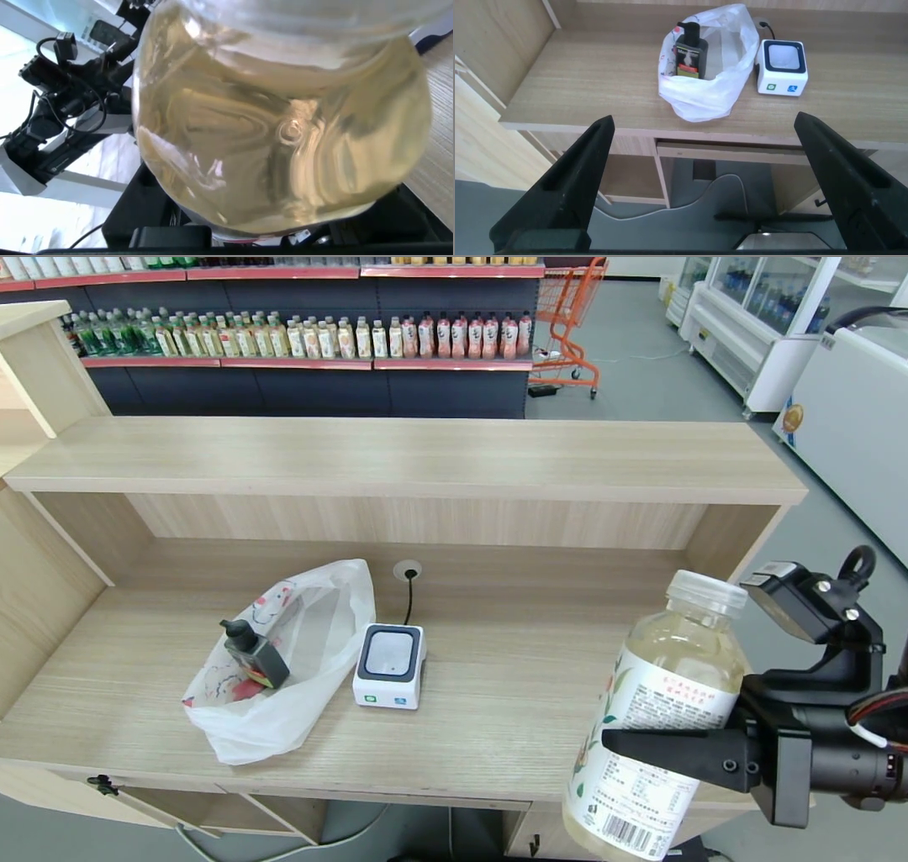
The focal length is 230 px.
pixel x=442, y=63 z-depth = 14.3 inches
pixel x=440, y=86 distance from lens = 13.9 inches
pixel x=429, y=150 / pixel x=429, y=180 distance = 1.7 inches
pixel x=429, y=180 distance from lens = 12.5 inches
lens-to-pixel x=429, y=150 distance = 13.0 inches
